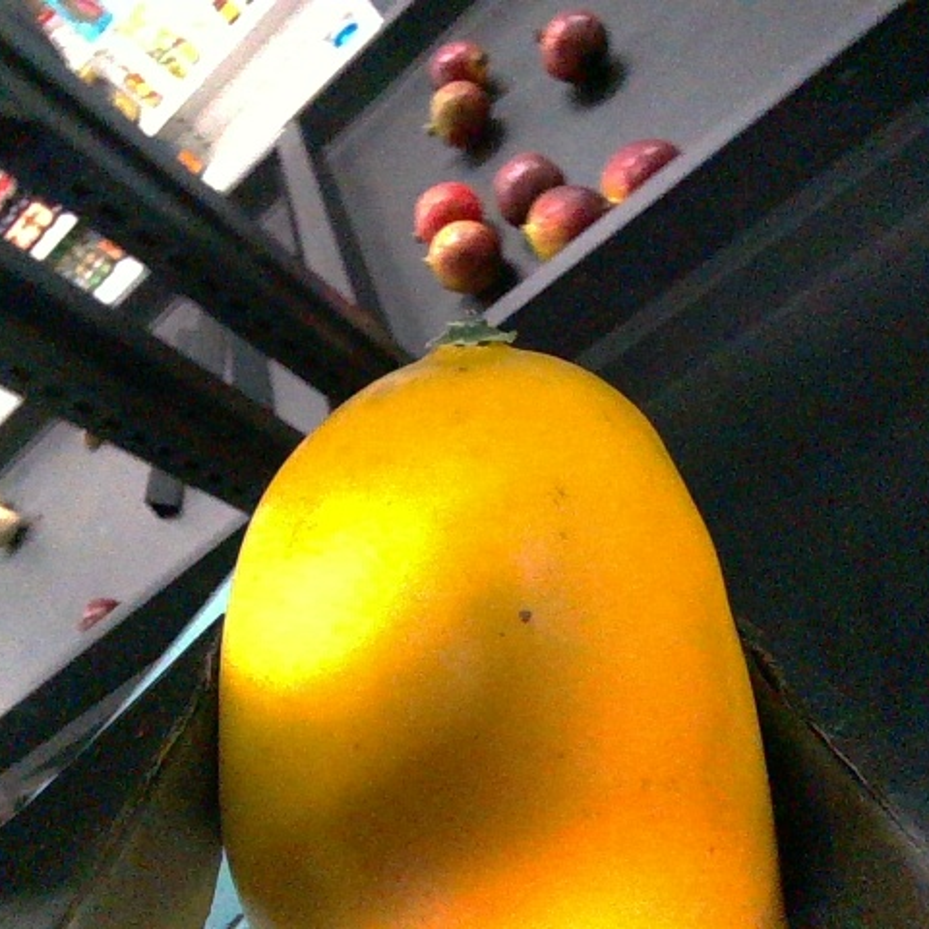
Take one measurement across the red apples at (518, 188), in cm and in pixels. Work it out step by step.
Actual span ≈ 6.9 cm
Opposite edges: (497, 208), (549, 161)
Span in pixels = √((549 − 497)² + (208 − 161)²) = 70 px
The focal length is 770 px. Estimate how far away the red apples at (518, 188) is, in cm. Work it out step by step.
Depth = focal length × actual span / span in pixels = 770 × 6.9 / 70 = 75.9 cm
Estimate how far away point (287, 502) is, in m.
0.086
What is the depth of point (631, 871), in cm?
6.6
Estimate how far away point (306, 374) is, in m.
0.618
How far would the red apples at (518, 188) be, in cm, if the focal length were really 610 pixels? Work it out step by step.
Depth = focal length × actual span / span in pixels = 610 × 6.9 / 70 = 60.1 cm
